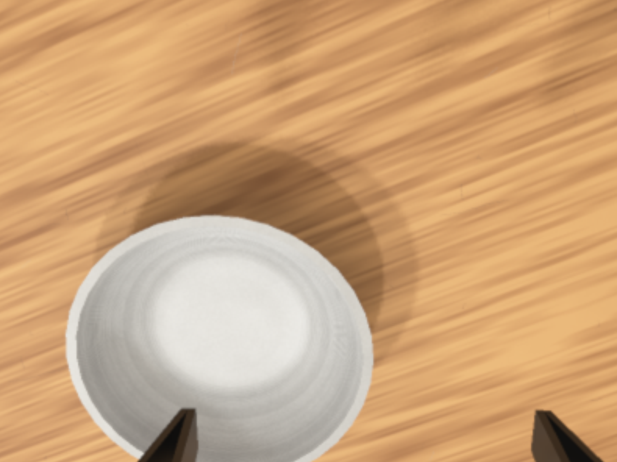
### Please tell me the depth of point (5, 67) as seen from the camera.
The range from the camera to point (5, 67) is 23 centimeters.

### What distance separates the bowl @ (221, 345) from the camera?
The photo places the bowl @ (221, 345) at a depth of 26 centimeters.

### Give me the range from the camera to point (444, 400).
The estimated depth of point (444, 400) from the camera is 27 centimeters.

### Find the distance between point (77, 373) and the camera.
From the lens, point (77, 373) is about 24 centimeters away.

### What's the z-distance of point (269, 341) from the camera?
From the viewpoint of this photo, point (269, 341) is 26 centimeters away.

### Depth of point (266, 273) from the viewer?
The estimated depth of point (266, 273) from the camera is 25 centimeters.

